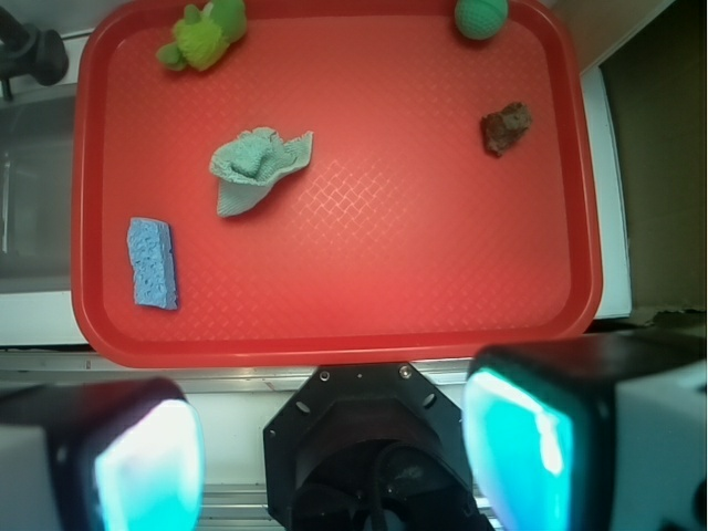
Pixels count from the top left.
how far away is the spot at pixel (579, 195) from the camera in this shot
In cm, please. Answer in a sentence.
The spot at pixel (579, 195) has a depth from the camera of 28.4 centimeters.
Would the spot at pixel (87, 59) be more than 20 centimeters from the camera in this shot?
yes
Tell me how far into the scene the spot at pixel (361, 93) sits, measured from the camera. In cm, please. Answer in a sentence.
In camera coordinates, the spot at pixel (361, 93) has a depth of 29.8 centimeters.
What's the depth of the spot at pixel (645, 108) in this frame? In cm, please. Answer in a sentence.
The camera sees the spot at pixel (645, 108) at a depth of 27.1 centimeters.
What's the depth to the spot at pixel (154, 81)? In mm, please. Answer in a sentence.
The camera is separated from the spot at pixel (154, 81) by 295 millimeters.
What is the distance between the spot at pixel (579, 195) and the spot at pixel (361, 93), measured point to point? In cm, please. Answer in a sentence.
Taking depth into account, the spot at pixel (579, 195) and the spot at pixel (361, 93) are 19.6 centimeters apart.
